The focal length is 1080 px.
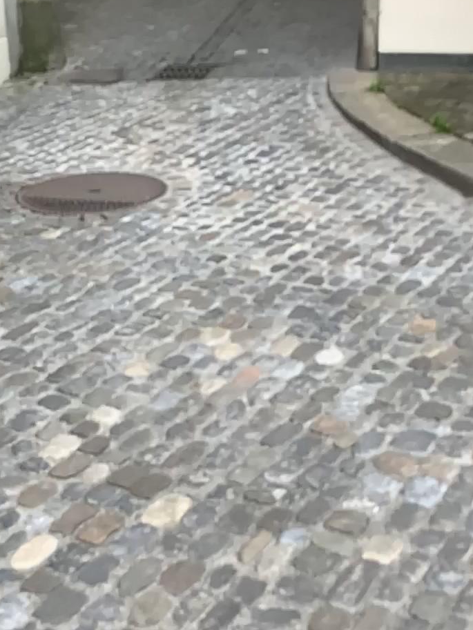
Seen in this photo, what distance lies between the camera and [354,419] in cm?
300

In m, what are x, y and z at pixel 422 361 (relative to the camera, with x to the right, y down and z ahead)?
(0.57, 0.15, 3.34)

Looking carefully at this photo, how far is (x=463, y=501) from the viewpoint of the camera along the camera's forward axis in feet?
8.53

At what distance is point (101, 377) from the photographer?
327 centimetres

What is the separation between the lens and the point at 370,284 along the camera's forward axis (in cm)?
394

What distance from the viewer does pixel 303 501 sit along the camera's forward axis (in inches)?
103

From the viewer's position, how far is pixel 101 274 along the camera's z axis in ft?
13.5

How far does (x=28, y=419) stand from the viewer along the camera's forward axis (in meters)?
3.04

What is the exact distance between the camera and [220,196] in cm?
491

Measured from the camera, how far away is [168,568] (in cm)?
237
